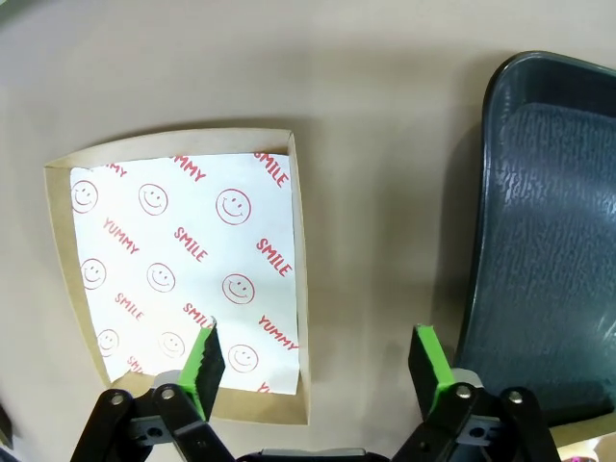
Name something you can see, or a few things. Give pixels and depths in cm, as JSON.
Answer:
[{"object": "empty box", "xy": [168, 278], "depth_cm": 17.7}]

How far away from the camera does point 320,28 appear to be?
134 millimetres

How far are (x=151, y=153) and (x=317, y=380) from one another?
0.151 meters

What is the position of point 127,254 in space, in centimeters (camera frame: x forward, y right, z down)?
(17.5, -10.0, 0.8)

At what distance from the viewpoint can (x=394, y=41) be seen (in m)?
0.132

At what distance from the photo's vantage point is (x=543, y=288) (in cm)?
15.1

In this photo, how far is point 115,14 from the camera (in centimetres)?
14.0

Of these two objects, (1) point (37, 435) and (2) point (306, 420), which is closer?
(2) point (306, 420)

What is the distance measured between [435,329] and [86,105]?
22.6 centimetres

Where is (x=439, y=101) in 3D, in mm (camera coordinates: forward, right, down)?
(138, 57, -60)

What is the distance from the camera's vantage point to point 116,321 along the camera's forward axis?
0.182 metres

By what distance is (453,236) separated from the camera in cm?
15.5

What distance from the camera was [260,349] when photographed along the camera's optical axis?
0.183 m

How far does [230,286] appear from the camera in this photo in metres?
0.174

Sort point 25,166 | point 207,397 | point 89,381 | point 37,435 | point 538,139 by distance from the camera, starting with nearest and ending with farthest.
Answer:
1. point 207,397
2. point 538,139
3. point 25,166
4. point 89,381
5. point 37,435

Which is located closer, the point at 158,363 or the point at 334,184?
the point at 334,184

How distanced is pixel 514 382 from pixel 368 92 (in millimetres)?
178

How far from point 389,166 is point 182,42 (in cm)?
11.5
